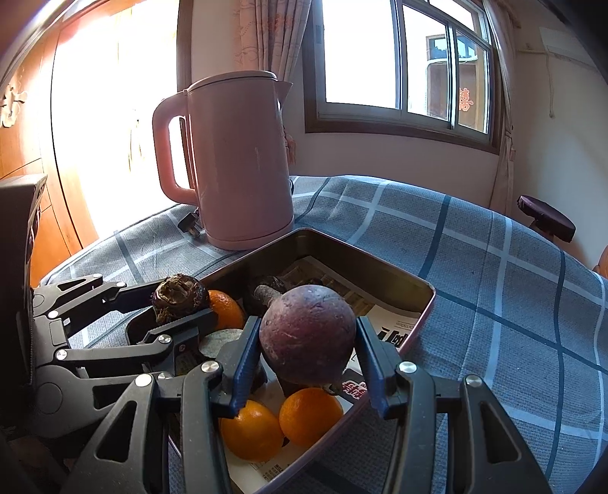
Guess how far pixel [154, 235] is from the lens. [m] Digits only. 0.318
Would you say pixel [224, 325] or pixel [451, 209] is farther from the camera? pixel [451, 209]
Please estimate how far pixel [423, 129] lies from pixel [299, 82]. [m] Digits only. 0.791
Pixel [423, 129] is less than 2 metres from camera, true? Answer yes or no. yes
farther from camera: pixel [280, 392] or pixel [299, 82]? pixel [299, 82]
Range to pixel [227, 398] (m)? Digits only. 0.065
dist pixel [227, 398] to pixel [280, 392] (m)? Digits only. 0.092
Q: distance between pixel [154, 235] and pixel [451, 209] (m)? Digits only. 0.457
